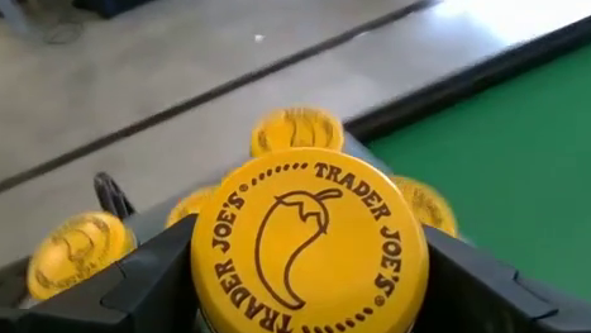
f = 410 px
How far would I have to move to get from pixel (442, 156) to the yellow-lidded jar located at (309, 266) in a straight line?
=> About 29.0 centimetres.
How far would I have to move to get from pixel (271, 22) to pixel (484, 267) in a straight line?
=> About 223.4 centimetres.
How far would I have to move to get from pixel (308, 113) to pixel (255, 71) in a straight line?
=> About 172.3 centimetres.
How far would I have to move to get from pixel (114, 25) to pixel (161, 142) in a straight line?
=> About 115.6 centimetres.
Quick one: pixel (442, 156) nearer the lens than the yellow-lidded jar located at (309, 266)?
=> No.
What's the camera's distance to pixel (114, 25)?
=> About 234.7 centimetres.
